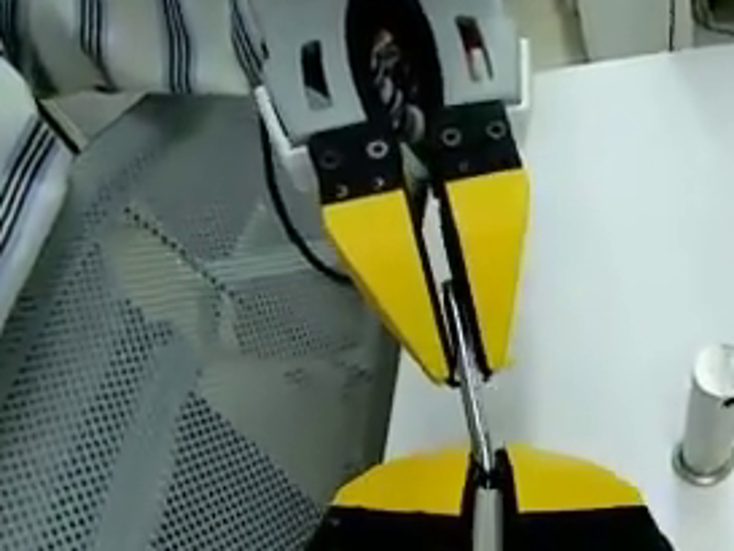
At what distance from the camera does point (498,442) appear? About 23.4 centimetres.
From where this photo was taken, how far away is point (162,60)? About 26.3 centimetres.
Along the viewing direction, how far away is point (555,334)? About 26.5 centimetres.
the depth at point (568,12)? About 257.1 centimetres.
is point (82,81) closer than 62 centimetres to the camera Yep.
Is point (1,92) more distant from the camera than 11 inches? Nope.
